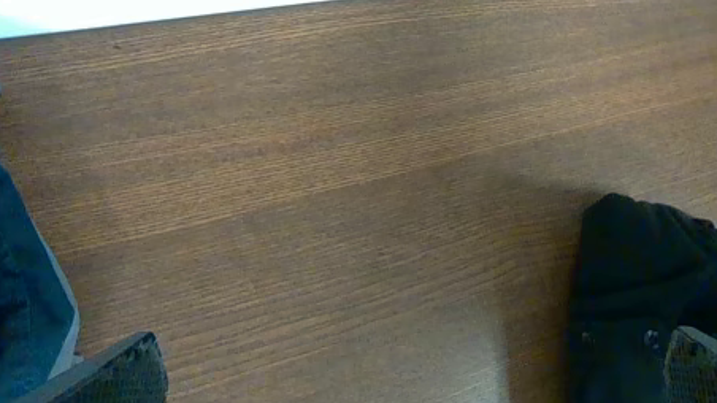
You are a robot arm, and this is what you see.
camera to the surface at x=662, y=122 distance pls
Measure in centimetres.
Its depth is about 45.5 centimetres.
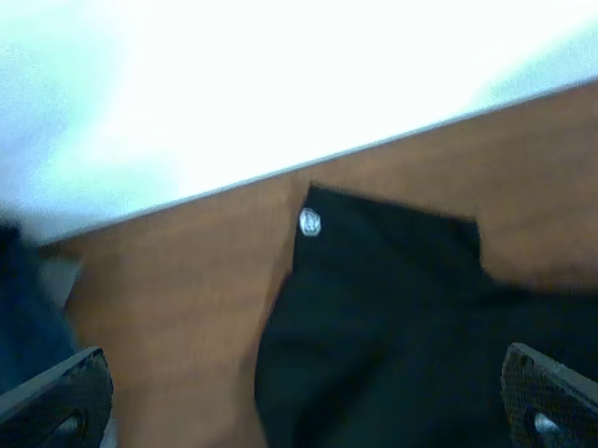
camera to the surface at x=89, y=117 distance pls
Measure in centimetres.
Its depth is about 26.1 centimetres.
